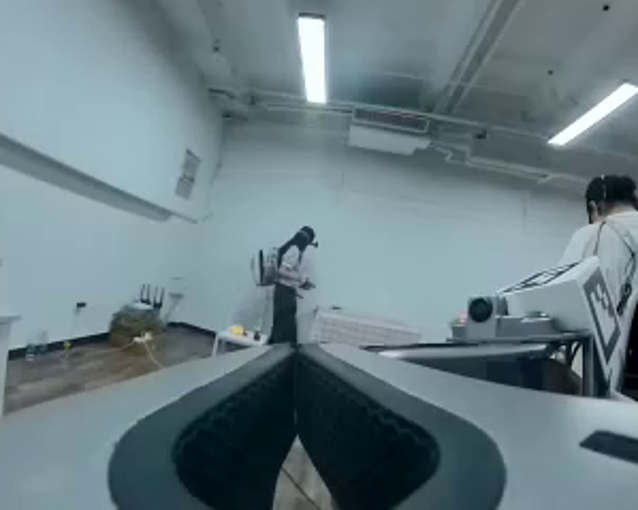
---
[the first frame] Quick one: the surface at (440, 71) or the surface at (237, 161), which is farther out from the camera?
That would be the surface at (237, 161).
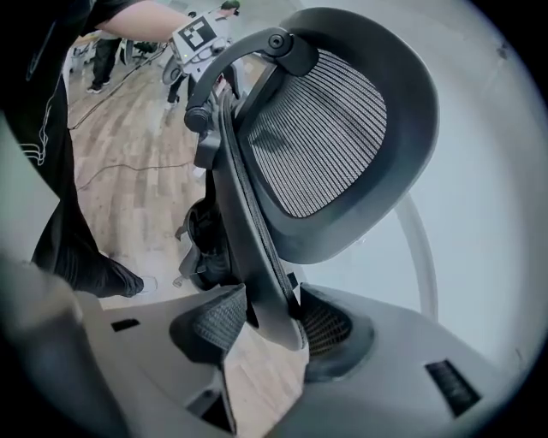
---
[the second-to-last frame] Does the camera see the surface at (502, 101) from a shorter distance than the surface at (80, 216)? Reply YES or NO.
NO.
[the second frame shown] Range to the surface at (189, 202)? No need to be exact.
Depth: 97 cm.
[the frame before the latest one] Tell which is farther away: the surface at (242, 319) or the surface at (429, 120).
The surface at (242, 319) is deeper.
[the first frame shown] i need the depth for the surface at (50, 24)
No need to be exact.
It's roughly 113 cm from the lens.
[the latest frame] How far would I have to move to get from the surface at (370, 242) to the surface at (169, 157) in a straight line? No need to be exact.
~206 cm
